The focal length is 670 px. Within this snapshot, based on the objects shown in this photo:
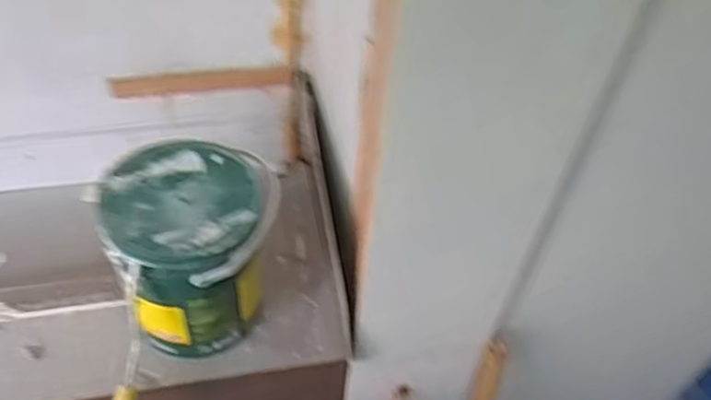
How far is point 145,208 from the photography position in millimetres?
702

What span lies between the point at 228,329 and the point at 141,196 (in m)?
0.202

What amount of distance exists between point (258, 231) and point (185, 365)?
21.0cm

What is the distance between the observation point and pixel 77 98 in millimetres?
884

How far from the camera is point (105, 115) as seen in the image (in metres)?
0.901

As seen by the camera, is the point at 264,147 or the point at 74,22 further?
the point at 264,147

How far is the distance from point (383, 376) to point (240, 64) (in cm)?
46.0

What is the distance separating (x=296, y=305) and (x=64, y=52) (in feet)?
1.412

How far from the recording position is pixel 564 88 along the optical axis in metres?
0.560

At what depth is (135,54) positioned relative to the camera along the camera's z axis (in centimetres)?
83.7

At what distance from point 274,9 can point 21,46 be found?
319 mm

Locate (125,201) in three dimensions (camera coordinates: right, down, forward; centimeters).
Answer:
(-24.0, 0.1, 69.7)

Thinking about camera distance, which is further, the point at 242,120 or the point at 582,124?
the point at 242,120

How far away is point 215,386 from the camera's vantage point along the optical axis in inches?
33.02

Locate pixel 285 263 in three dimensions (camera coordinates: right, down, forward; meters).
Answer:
(-0.097, 0.087, 0.920)

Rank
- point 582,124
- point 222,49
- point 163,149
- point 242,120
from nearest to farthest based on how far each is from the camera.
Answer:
point 582,124
point 163,149
point 222,49
point 242,120

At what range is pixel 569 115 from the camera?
1.894 feet

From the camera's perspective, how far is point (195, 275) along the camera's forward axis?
686 millimetres

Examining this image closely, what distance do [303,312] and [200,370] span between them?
148 mm

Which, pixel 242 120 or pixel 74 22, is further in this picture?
pixel 242 120

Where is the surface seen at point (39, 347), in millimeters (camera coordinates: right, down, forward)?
(-391, 182, 826)

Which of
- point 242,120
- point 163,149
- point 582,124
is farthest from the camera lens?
point 242,120

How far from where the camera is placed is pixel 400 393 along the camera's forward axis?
37.31 inches
